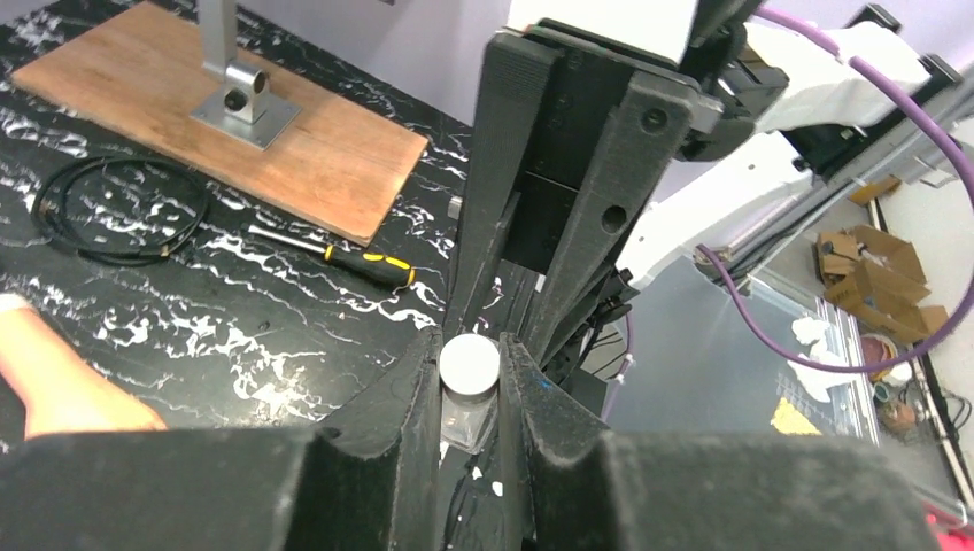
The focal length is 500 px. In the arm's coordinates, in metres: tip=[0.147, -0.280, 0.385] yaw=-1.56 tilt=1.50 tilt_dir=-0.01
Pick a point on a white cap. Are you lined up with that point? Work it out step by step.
White cap: at (468, 355)
Spot straight below the gripper: (317, 532)
Gap right in the image ≈ -0.008 m, ignoring height (the point only appears right of the landing spot because of the viewpoint)
Gap up in the image ≈ -0.016 m, ignoring height (the point only appears above the landing spot because of the viewpoint)
Image right, in the arm's axes = (cos(yaw), sin(yaw)) = (cos(-1.56), sin(-1.56)) = (0.011, -1.000)
Image up, in the arm's axes = (-sin(yaw), cos(yaw)) = (1.000, 0.011)
Move = gap right × image right + gap up × image up = -0.008 × (0.011, -1.000) + (-0.016) × (1.000, 0.011) = (-0.016, 0.008) m
Target = tip + move = (0.147, -0.280) + (-0.016, 0.008) = (0.131, -0.272) m
Length of the move = √((-0.016)² + 0.008²) = 0.018 m
Lined up (within 0.02 m)? 0.018 < 0.02, so yes
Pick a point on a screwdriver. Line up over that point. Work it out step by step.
Screwdriver: at (384, 269)
Spot straight below the gripper: (317, 532)
Gap right in the image ≈ 0.020 m
Gap up in the image ≈ 0.273 m
Image right, in the arm's axes = (cos(yaw), sin(yaw)) = (cos(-1.56), sin(-1.56)) = (0.011, -1.000)
Image up, in the arm's axes = (-sin(yaw), cos(yaw)) = (1.000, 0.011)
Move = gap right × image right + gap up × image up = 0.020 × (0.011, -1.000) + 0.273 × (1.000, 0.011) = (0.273, -0.017) m
Target = tip + move = (0.147, -0.280) + (0.273, -0.017) = (0.420, -0.297) m
Length of the move = √(0.273² + (-0.017)²) = 0.274 m
Lined up to begin with (within 0.02 m)? 0.274 ≥ 0.02, so no
